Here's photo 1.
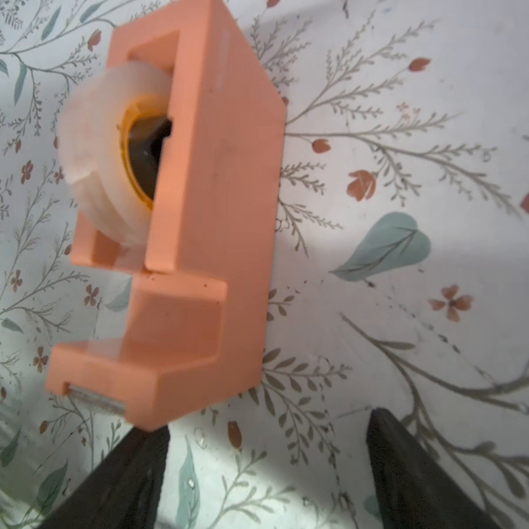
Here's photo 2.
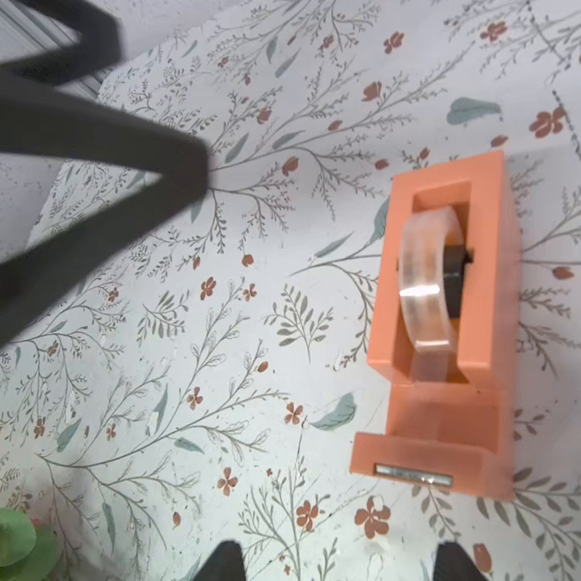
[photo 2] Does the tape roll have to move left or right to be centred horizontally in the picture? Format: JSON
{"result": "left"}
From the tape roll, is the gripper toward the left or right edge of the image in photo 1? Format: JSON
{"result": "right"}
